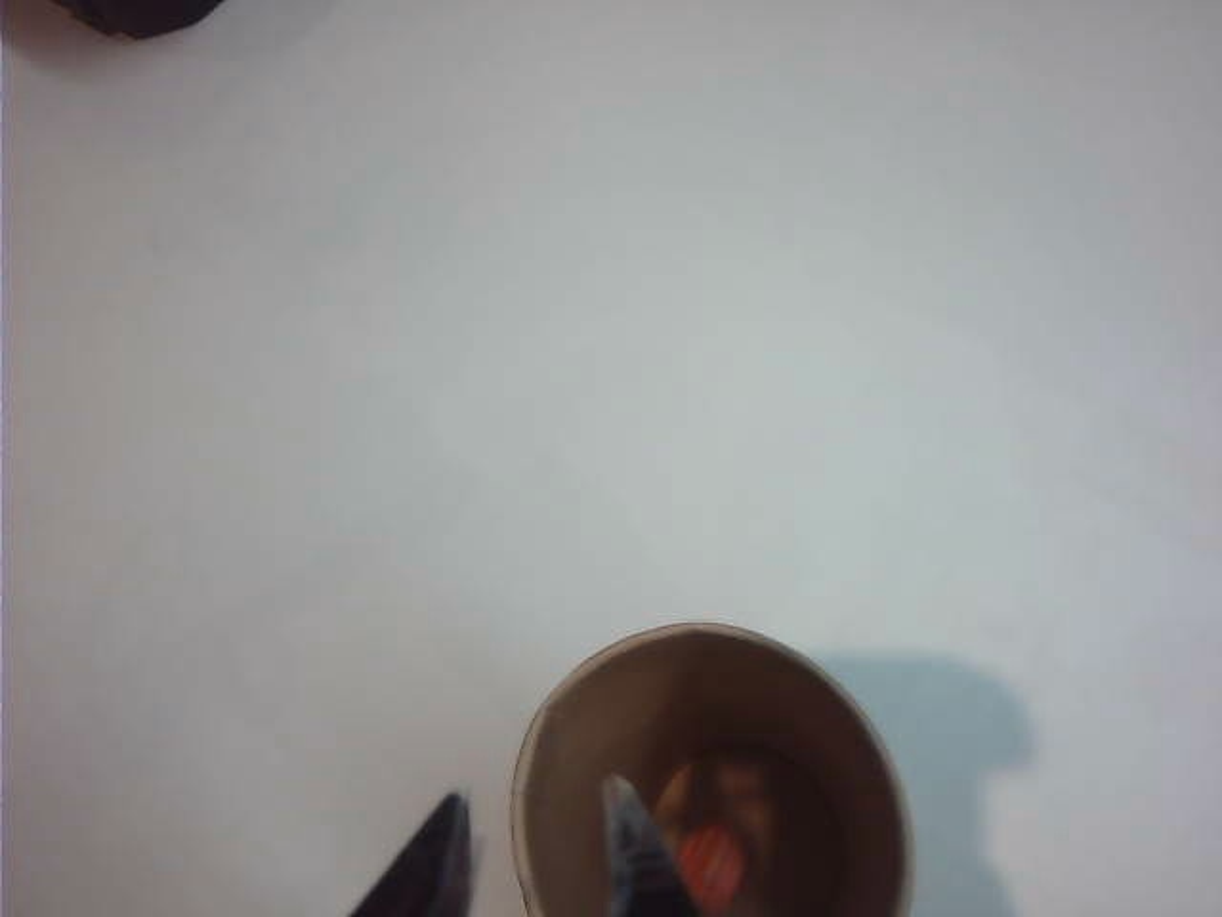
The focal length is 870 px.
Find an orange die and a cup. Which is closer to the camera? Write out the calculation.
Orange die: at (711, 862), depth ≈ 23.6 cm
Cup: at (842, 736), depth ≈ 17.6 cm
Compare the depths: 17.6 < 23.6
Closer: cup
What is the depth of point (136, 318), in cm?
39.1
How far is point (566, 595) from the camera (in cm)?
29.0
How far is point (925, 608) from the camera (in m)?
0.264
